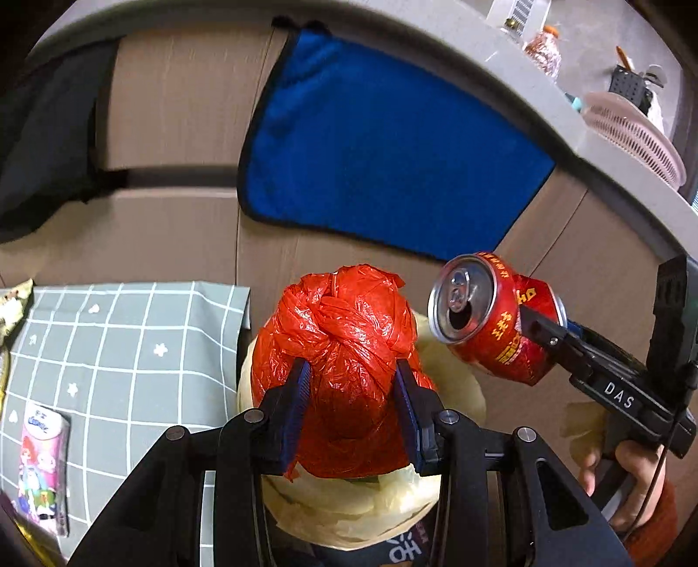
[request] Distance from the point at (x=123, y=331) to the point at (x=453, y=118), in centimeters? No need to be exact.
[reply] approximately 39 cm
[request] Using depth, how far is the point at (x=507, y=451) from the point at (x=275, y=367), in centimeters? No need to be exact.
[reply] approximately 10 cm
[request] What's the depth of the point at (x=304, y=502) in this frame, in centimeters? No need to be exact.
[reply] approximately 16 cm
[request] Say the depth of the point at (x=275, y=367). (in centimeters) No need to be exact.
[reply] approximately 11 cm
[request] Determine whether the point at (x=453, y=118) or the point at (x=507, y=451) is closer to the camera.
[reply] the point at (x=507, y=451)
[request] What's the camera depth reading for the point at (x=339, y=181), in centimeters? No need to be exact.
[reply] approximately 23 cm
